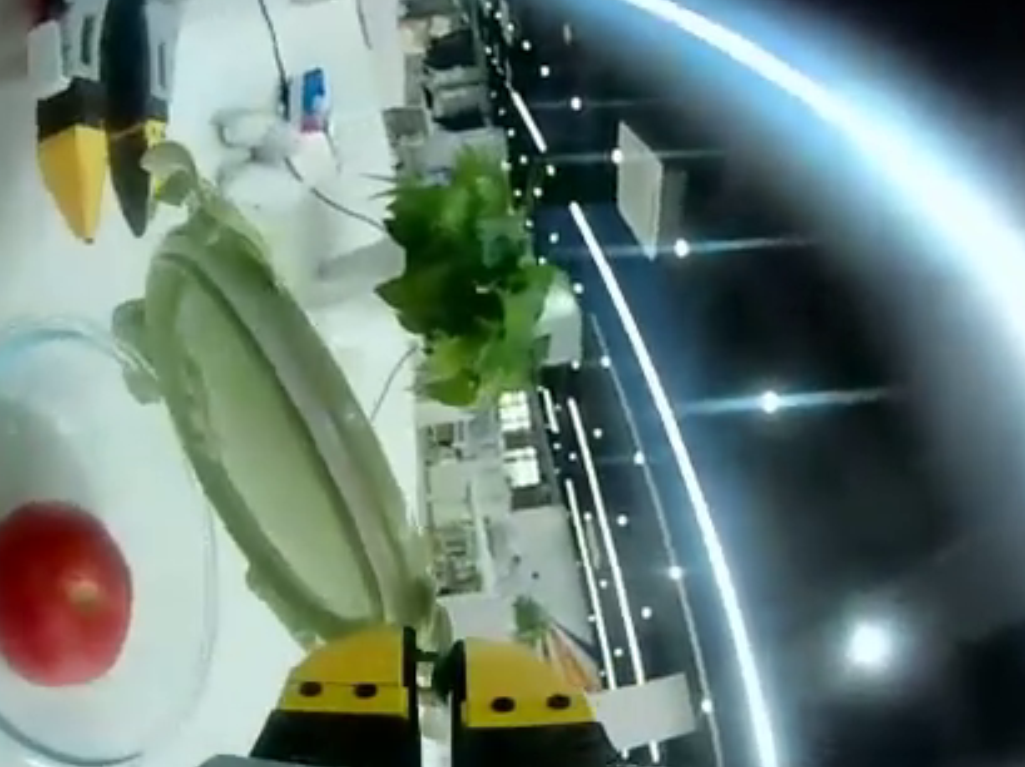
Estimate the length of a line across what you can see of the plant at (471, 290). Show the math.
Physical size ≈ 28.2 cm
Edges: (423, 181), (513, 386)
Size in pixels = sqrt((513 - 423)^2 + (386 - 181)^2) = 224 px
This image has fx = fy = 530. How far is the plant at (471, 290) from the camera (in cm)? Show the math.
Distance = focal length * physical size / size in pixels = 530 * 28.2 / 224 = 66.7 cm
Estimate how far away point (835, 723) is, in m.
2.376
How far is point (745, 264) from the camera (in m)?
3.170
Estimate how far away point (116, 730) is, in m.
0.181
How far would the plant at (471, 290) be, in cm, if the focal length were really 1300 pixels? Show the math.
Distance = focal length * physical size / size in pixels = 1300 * 28.2 / 224 = 163.7 cm
